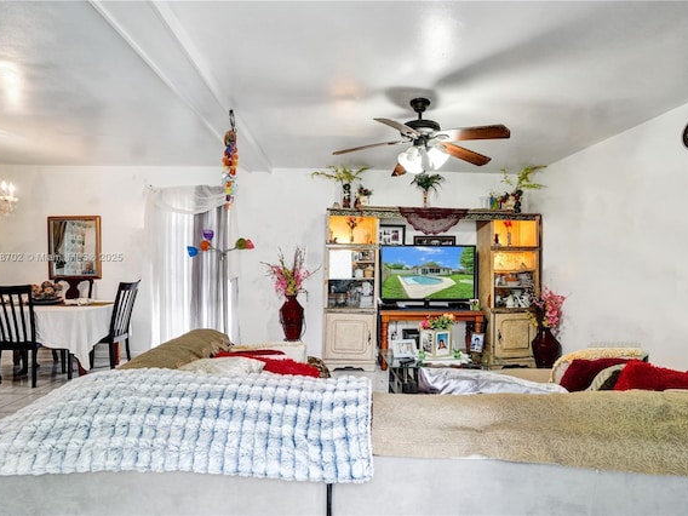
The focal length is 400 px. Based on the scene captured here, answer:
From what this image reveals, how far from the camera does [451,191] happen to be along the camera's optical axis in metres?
5.22

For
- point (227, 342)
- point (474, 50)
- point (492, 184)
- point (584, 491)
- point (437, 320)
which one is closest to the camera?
point (584, 491)

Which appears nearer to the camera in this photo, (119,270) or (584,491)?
(584,491)

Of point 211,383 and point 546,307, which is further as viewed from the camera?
point 546,307

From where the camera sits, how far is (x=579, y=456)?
1.04m

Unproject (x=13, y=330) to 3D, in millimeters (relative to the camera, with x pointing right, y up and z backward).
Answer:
(-3104, -679, -3885)

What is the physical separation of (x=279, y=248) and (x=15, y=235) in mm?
3492

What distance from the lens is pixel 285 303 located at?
4.83 meters

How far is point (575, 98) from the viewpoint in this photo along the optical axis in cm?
289

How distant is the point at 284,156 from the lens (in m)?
4.61

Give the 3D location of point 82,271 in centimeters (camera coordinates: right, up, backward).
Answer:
(-341, -18, -537)

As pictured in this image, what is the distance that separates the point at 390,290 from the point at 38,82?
3.83m

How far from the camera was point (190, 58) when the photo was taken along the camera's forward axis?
89.9 inches

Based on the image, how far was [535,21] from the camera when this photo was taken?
77.9 inches

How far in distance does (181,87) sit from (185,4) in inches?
32.3

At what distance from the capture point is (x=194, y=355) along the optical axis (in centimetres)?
218

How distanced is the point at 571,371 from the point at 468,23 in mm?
1820

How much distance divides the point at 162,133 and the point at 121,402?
135 inches

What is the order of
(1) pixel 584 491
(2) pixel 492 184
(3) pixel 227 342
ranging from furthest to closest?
(2) pixel 492 184
(3) pixel 227 342
(1) pixel 584 491

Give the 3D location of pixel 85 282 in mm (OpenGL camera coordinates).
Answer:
(-3362, -324, -5346)

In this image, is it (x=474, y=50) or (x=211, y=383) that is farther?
(x=474, y=50)

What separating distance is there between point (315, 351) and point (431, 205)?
241 cm

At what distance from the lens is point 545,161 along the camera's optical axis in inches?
181
